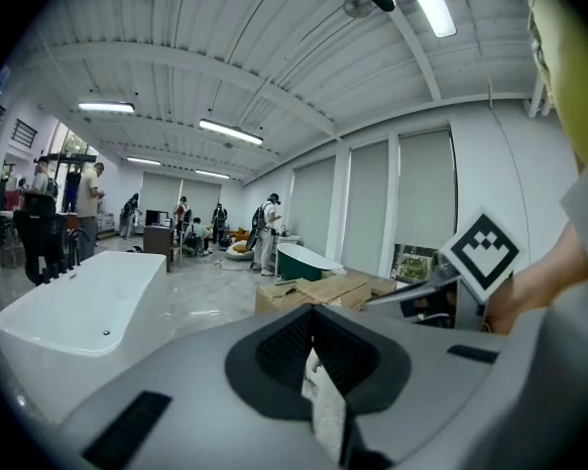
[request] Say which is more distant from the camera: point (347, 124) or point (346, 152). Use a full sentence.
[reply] When point (347, 124) and point (346, 152) are compared by camera distance, the farther is point (346, 152).
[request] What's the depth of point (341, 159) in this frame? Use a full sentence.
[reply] Point (341, 159) lies at roughly 2.5 metres from the camera.
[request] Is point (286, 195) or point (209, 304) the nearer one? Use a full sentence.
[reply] Point (286, 195) and point (209, 304) differ in depth, and the closer of them is point (209, 304).
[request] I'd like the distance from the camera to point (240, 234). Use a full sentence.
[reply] The image puts point (240, 234) at a depth of 5.1 metres.
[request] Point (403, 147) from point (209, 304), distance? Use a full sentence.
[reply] As the crow flies, point (403, 147) to point (209, 304) is 3.3 metres.
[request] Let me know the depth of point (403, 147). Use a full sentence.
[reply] The estimated depth of point (403, 147) from the camera is 1.7 metres.
